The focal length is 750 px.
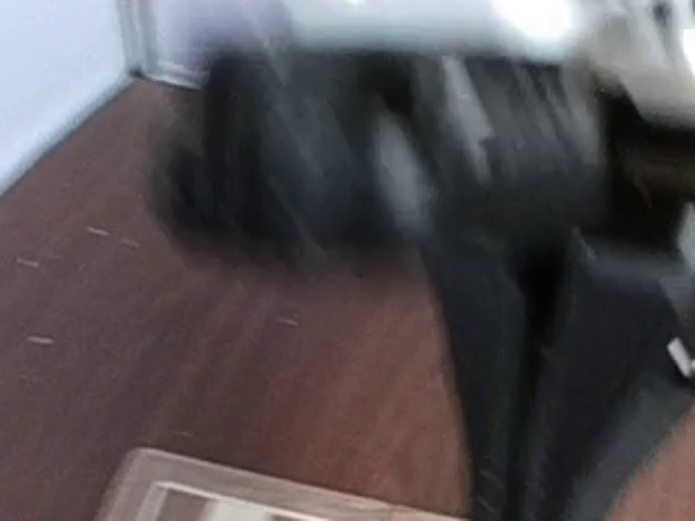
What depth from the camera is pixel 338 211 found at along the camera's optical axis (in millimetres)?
67

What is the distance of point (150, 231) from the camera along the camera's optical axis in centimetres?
57.4

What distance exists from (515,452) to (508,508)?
0.01 m

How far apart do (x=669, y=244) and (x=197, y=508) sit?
311mm

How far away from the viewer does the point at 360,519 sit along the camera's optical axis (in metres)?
0.36

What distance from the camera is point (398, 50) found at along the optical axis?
2.70 inches

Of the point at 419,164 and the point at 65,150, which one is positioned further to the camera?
the point at 65,150

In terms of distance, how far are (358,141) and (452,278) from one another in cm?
8.1

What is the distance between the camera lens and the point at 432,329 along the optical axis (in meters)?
0.49

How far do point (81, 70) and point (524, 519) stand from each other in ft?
2.37

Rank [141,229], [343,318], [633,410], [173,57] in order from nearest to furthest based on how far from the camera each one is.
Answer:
[633,410] → [343,318] → [141,229] → [173,57]

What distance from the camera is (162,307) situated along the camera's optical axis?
1.679 feet

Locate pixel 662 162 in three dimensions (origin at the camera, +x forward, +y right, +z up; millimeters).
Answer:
(124, 54, 19)

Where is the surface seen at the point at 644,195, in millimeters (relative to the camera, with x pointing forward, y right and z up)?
(127, 52, 13)

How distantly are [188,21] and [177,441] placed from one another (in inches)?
19.67

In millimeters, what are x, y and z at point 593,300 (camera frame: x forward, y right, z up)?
(124, 42, -6)

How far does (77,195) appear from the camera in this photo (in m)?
0.61

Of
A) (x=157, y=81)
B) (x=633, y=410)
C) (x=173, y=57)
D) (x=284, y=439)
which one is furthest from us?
(x=173, y=57)

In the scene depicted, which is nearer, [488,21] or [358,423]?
[488,21]

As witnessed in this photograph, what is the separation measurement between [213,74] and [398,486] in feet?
1.18

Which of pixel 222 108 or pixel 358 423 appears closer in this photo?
pixel 222 108

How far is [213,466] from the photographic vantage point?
0.39 metres

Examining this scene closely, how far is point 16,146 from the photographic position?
68.0 centimetres
